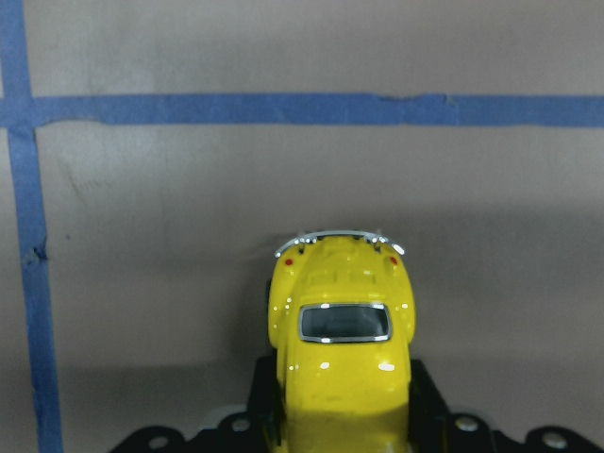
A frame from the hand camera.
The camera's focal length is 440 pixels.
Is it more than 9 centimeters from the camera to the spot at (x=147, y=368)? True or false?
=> true
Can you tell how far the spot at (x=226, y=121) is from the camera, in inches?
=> 6.0 inches
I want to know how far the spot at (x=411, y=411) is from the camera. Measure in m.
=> 0.132 meters
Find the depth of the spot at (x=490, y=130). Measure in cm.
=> 15.0 centimeters
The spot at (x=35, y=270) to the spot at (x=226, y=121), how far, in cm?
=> 9.3 centimeters
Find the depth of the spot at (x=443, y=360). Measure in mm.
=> 159 millimeters
